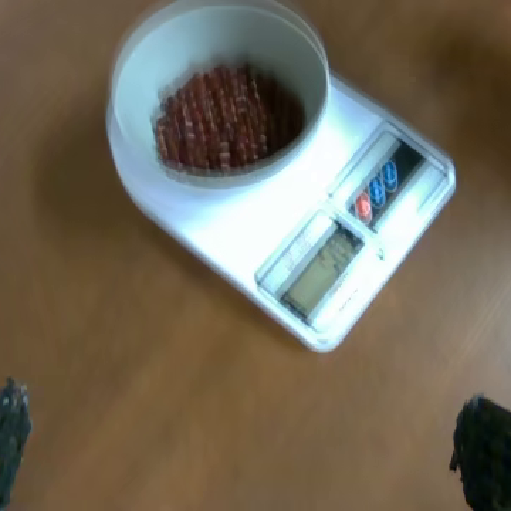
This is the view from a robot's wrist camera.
Distance the end effector must still advance to come level with the white scale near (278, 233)?
A. 146.5 centimeters
B. 20.1 centimeters
C. 39.0 centimeters
D. 75.6 centimeters
=> B. 20.1 centimeters
Tell me the sideways offset of the white scale relative to the end effector. In centimetres, please.
=> 1.9 centimeters right
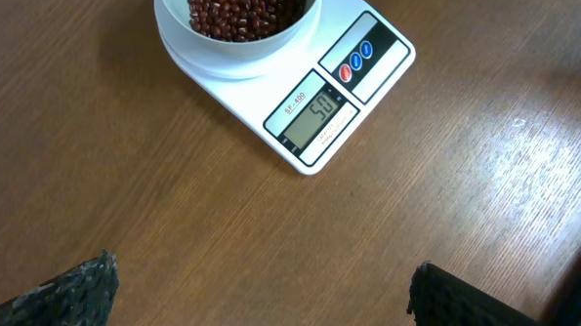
Distance the end effector must still advance to come level with the scale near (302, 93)?
A. 20.3 centimeters
B. 38.3 centimeters
C. 72.0 centimeters
D. 135.4 centimeters
=> A. 20.3 centimeters
Tell me the sideways offset of the scale relative to the end effector.
A. 2.9 centimeters left
B. 2.9 centimeters right
=> B. 2.9 centimeters right
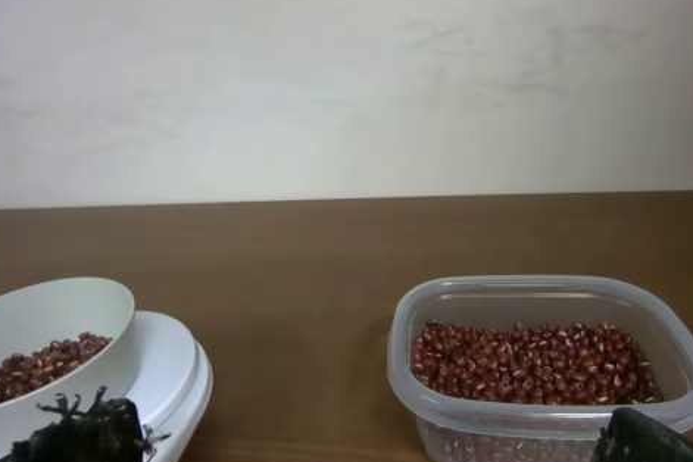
Distance the end effector must still advance to come level with the white scale near (169, 389)?
A. 16.2 centimeters
B. 7.6 centimeters
=> A. 16.2 centimeters
Tell me the sideways offset of the bowl near (59, 308) relative to the end effector.
A. 22.0 centimeters right
B. 22.0 centimeters left
=> B. 22.0 centimeters left
